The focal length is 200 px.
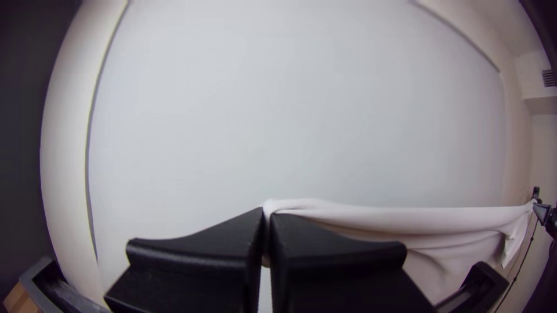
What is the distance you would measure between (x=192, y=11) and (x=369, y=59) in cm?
55.8

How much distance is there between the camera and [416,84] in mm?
426

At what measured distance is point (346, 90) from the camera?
0.448m

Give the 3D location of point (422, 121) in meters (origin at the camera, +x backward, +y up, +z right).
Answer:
(-0.428, 0.105, 0.436)

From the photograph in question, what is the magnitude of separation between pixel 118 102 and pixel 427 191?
3.229 feet

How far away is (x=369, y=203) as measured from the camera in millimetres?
451

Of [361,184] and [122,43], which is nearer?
[361,184]

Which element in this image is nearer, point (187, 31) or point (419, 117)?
point (419, 117)

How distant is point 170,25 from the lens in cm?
48.8

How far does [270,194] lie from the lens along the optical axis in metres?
0.468

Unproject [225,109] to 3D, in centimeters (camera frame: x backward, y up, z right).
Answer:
(-47.3, 12.1, -9.7)

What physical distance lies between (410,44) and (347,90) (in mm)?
309

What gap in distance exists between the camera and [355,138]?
17.65 inches

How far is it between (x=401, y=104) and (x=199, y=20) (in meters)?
0.632

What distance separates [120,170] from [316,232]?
2.105ft

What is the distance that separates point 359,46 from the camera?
441mm

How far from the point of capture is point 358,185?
452mm

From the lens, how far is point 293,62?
45.8cm

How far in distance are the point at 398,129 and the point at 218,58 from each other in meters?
0.507

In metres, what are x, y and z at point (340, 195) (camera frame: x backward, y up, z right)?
(-0.456, -0.088, 0.181)
